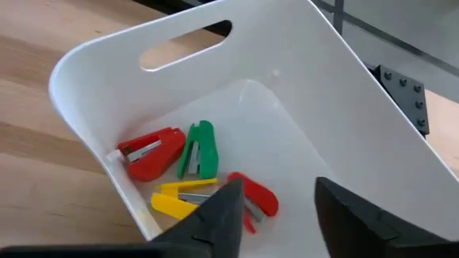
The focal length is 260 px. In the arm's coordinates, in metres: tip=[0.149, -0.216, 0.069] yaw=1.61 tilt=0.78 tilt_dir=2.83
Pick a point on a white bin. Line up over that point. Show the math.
White bin: at (305, 116)
Where the gripper would land: (235, 208)
Offset right in the image ≈ 0.048 m
Offset up in the image ≈ 0.070 m
Image right, in the arm's axes = (cos(yaw), sin(yaw)) = (cos(1.61), sin(1.61)) = (-0.039, 0.999)
Image up, in the arm's axes = (-sin(yaw), cos(yaw)) = (-0.999, -0.039)
Move = offset right × image right + offset up × image up = 0.048 × (-0.039, 0.999) + 0.070 × (-0.999, -0.039) = (-0.072, 0.045) m
Goal = tip + move = (0.149, -0.216) + (-0.072, 0.045) = (0.077, -0.171) m
Length of the move = √((-0.072)² + 0.045²) = 0.085 m
Already lined up (within 0.02 m)? 0.085 ≥ 0.02, so no
